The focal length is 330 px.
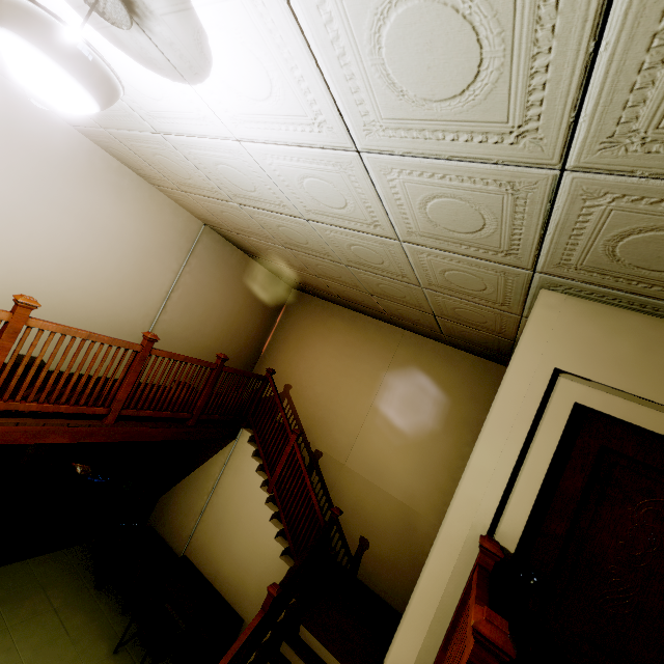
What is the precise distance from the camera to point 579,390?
2.17 meters

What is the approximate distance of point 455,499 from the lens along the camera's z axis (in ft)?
7.51

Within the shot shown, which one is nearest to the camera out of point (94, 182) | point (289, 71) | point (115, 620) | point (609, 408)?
point (289, 71)

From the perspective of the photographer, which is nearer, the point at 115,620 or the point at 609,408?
the point at 609,408

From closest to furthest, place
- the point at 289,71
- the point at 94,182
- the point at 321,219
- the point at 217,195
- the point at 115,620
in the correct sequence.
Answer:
the point at 289,71 < the point at 321,219 < the point at 217,195 < the point at 94,182 < the point at 115,620

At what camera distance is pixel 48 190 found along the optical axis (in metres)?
3.71

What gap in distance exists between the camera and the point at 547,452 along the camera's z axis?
2150 mm

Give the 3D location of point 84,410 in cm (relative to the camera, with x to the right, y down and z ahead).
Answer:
(-253, 80, 340)

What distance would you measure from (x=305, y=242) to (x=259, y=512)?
4060 millimetres

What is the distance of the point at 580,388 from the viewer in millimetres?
2168

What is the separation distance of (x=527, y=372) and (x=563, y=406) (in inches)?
11.4

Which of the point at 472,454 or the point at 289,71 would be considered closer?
the point at 289,71

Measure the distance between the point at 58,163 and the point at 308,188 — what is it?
3.19 m

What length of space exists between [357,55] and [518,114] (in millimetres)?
652

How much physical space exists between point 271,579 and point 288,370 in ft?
12.1

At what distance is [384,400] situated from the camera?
20.5 ft

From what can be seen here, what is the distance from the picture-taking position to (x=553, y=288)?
2.35 metres

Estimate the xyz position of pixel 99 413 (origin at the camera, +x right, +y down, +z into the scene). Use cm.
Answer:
(-248, 87, 353)

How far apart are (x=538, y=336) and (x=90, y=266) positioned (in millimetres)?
5064

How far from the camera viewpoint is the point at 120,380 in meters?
3.62

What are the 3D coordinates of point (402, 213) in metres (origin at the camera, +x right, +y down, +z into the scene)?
(0.48, -0.82, 2.28)

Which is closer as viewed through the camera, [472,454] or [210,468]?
[472,454]

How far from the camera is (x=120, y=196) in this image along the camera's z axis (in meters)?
4.31
